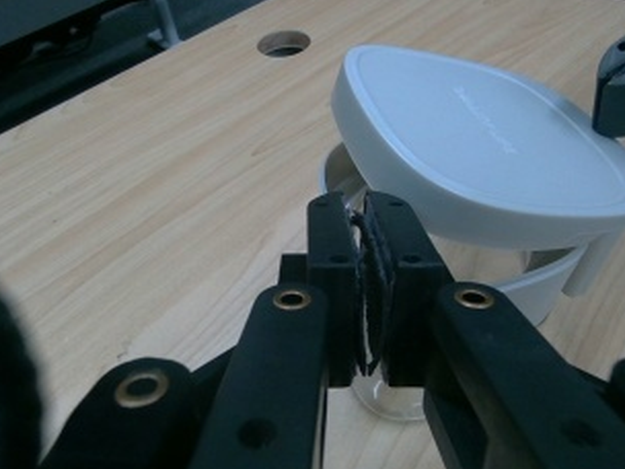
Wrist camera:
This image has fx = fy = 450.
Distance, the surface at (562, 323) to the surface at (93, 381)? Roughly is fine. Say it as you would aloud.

nine inches

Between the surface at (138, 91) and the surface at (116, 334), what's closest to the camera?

the surface at (116, 334)

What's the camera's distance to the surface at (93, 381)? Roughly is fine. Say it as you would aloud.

nine inches

